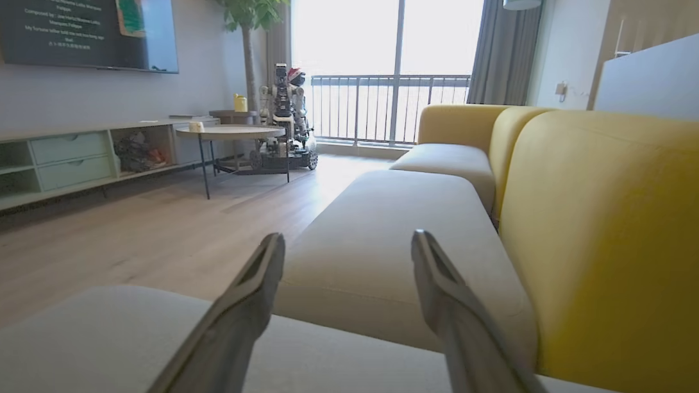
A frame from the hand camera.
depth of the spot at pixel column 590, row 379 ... 48 centimeters
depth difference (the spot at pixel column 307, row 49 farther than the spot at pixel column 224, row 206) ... 169 centimeters
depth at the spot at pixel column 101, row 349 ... 42 centimeters
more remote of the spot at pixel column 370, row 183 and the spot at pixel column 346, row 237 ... The spot at pixel column 370, row 183
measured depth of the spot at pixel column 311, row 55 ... 371 centimeters
